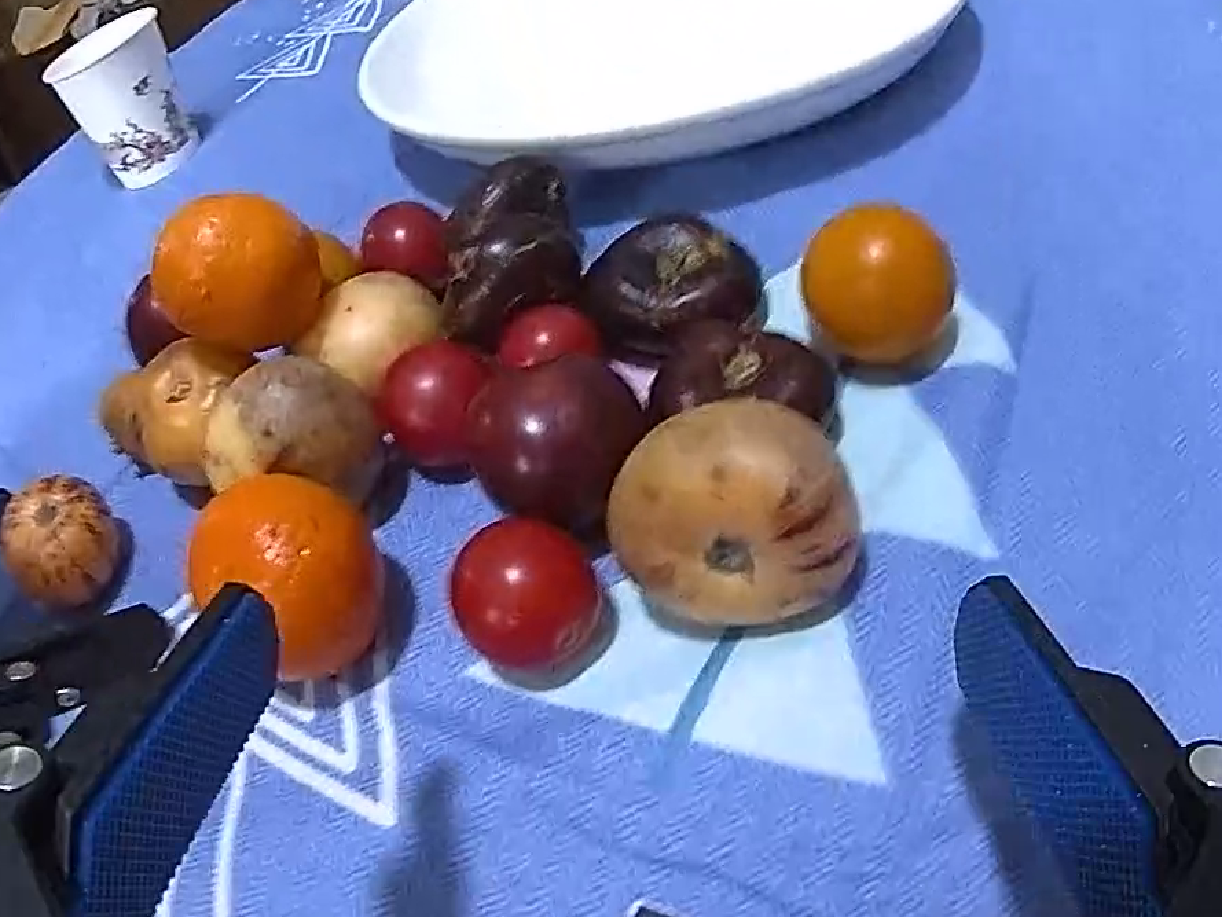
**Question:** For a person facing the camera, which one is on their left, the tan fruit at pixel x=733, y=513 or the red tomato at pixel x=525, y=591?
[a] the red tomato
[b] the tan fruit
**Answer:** b

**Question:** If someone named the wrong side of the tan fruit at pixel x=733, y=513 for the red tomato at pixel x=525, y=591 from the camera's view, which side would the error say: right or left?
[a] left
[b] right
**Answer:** b

